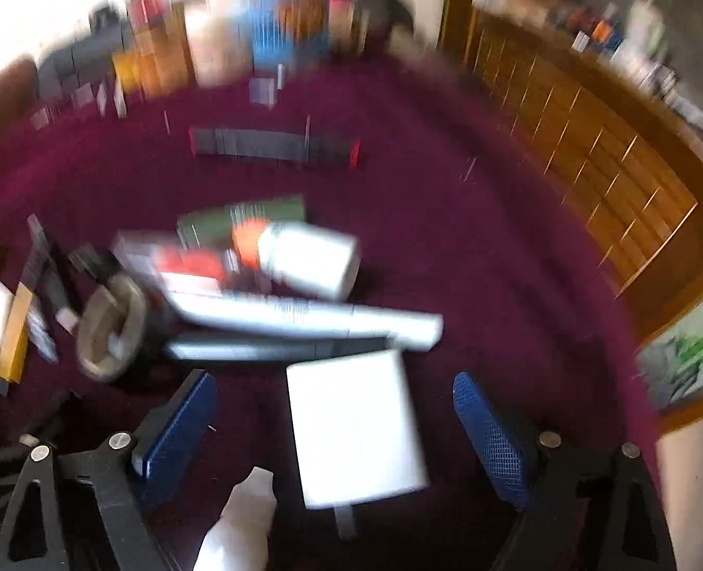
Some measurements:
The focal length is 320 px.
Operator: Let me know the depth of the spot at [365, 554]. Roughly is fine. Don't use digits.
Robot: four inches
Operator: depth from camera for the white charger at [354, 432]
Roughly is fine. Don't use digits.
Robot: five inches
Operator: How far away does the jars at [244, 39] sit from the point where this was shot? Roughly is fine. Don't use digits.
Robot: twelve inches
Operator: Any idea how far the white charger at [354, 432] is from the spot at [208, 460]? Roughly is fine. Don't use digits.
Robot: three inches
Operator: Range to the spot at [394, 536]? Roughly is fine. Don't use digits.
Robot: five inches
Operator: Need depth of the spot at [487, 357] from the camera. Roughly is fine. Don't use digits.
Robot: seven inches
